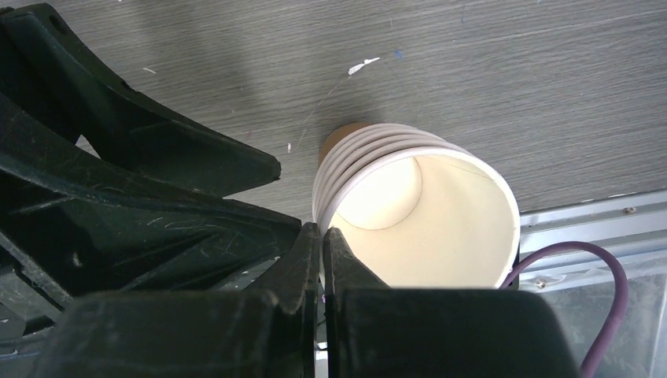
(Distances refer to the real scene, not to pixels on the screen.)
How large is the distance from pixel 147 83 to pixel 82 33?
56 mm

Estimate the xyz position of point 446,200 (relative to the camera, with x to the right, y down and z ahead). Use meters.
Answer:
(0.063, 0.004, 0.184)

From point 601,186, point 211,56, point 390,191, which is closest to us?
point 390,191

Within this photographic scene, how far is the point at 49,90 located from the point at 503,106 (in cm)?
29.9

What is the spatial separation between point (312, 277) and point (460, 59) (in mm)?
247

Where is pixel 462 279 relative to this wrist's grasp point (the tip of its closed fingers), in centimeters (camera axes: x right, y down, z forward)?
(6.6, 2.3, 1.1)

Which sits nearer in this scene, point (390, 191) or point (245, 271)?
point (245, 271)

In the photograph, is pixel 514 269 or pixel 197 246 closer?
pixel 197 246

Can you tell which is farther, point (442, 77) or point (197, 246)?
point (442, 77)

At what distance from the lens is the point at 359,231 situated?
0.21 meters

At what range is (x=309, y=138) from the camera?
0.29 metres

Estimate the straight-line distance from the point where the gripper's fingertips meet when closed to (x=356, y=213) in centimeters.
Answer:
6.1

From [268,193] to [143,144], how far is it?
0.15 meters

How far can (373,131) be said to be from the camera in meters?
0.17

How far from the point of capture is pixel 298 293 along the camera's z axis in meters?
0.08

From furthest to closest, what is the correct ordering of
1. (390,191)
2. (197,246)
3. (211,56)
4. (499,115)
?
(499,115) > (211,56) > (390,191) > (197,246)

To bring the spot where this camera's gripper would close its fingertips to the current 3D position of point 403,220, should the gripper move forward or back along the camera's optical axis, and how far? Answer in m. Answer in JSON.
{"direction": "forward", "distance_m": 0.060}

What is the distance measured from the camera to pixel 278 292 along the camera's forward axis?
7.8 cm

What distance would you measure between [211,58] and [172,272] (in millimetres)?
197

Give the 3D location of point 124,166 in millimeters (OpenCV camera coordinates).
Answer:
(-97, -13, 159)

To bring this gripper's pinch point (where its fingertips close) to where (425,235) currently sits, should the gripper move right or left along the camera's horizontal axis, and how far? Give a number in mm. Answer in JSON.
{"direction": "right", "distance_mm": 57}

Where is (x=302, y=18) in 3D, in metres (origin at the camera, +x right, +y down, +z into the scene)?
(-0.020, -0.132, 0.257)

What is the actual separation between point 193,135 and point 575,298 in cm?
39.4

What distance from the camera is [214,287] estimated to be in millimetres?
134

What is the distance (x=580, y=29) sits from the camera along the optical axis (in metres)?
0.27

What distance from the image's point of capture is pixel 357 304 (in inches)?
1.38

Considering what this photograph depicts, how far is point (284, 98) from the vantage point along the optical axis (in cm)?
27.5
